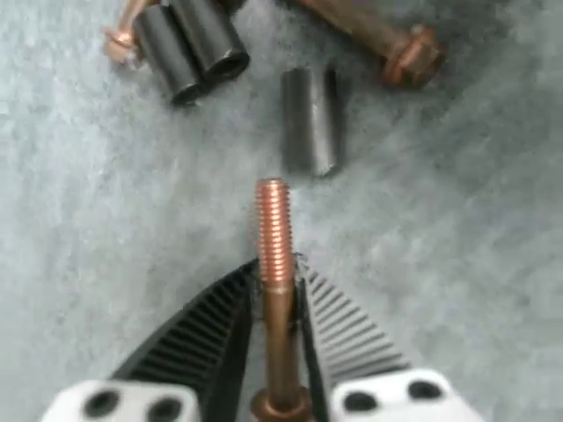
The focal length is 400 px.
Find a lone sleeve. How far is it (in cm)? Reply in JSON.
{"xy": [310, 121], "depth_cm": 12.2}
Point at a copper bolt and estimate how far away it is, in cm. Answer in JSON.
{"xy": [274, 220], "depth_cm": 11.3}
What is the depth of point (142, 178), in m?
0.170
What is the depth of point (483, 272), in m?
0.118
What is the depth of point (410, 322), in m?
0.128
